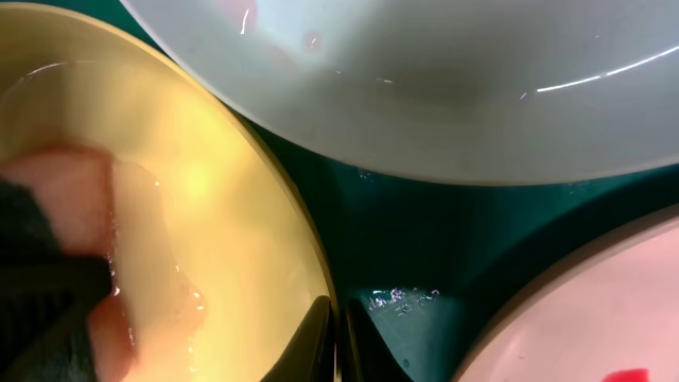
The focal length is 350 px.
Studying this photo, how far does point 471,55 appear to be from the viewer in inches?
3.21

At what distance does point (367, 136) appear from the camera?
85 millimetres

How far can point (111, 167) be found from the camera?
0.124m

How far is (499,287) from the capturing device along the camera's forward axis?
98mm

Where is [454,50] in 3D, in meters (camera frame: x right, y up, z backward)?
(0.028, 0.034, -0.082)

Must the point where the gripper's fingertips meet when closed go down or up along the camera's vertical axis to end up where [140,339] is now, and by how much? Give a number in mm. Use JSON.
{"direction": "down", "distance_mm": 25}

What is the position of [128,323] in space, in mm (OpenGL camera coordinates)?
(-83, -53, -136)

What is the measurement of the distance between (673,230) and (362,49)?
0.084m

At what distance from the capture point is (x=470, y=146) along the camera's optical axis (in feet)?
0.261

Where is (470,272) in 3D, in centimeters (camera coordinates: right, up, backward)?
(3.9, -2.4, -9.9)

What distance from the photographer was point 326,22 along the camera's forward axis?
0.088 m

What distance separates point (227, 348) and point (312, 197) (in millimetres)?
68

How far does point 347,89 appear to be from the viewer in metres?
0.091

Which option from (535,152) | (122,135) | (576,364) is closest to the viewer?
(535,152)

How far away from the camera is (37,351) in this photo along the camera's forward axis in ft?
0.358

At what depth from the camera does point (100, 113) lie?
119 millimetres

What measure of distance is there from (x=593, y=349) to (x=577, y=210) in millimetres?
40

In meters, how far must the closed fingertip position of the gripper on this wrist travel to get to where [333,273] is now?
0.018

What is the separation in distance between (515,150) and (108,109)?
0.127 metres

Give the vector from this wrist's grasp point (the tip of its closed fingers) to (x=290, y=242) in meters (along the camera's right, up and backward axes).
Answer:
(-0.014, 0.018, -0.014)

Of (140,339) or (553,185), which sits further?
(140,339)

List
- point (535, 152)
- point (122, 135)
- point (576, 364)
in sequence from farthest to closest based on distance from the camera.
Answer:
point (122, 135), point (576, 364), point (535, 152)

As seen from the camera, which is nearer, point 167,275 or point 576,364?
point 576,364

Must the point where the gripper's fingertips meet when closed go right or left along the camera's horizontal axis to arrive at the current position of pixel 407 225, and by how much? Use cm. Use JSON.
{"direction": "right", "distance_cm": 2.1}

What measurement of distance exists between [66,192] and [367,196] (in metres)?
0.112

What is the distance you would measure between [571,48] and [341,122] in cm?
5.5

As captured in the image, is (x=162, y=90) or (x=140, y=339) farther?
(x=140, y=339)
